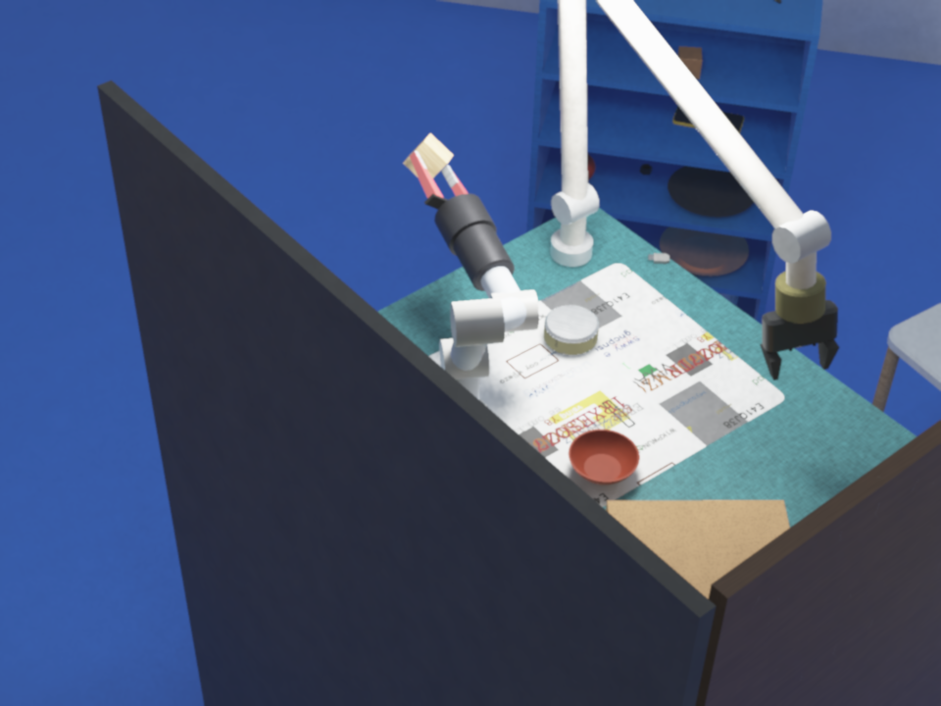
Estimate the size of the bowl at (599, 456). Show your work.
Actual span ≈ 10.1 cm
Opposite edges: (569, 456), (639, 456)
Apparent span = 639 − 569 = 70 px
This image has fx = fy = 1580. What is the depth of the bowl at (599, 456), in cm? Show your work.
Depth = focal length × actual span / apparent span = 1580 × 10.1 / 70 = 228.0 cm
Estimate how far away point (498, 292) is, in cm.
229.2
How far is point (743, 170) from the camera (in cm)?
210.8
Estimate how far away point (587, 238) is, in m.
2.584
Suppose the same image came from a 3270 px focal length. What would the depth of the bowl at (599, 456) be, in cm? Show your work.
Depth = focal length × actual span / apparent span = 3270 × 10.1 / 70 = 471.8 cm
